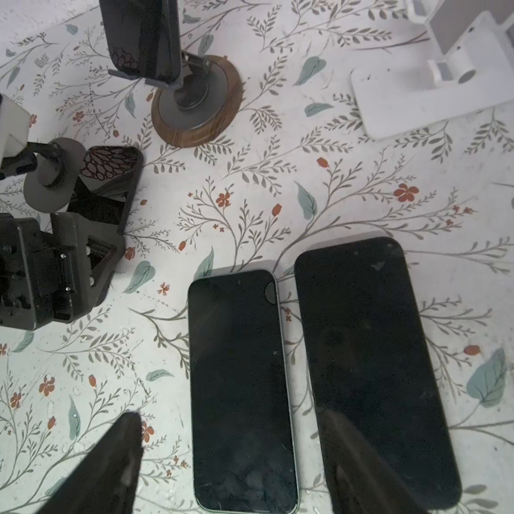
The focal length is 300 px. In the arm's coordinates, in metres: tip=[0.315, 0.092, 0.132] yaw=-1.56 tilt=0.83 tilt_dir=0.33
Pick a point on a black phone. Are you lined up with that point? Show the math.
Black phone: pixel (142, 23)
Spot straight below the gripper: (285, 394)
Error right in the image ≈ -0.074 m
Error up in the image ≈ 0.231 m
Image right, in the arm's axes = (cos(yaw), sin(yaw)) = (cos(-1.56), sin(-1.56)) = (0.011, -1.000)
Image up, in the arm's axes = (-sin(yaw), cos(yaw)) = (1.000, 0.011)
Move = error right × image right + error up × image up = -0.074 × (0.011, -1.000) + 0.231 × (1.000, 0.011) = (0.230, 0.077) m
Goal = tip + move = (0.315, 0.092) + (0.230, 0.077) = (0.545, 0.169) m
Length of the move = √(0.230² + 0.077²) = 0.243 m
Lined up (within 0.02 m)? 0.243 ≥ 0.02, so no
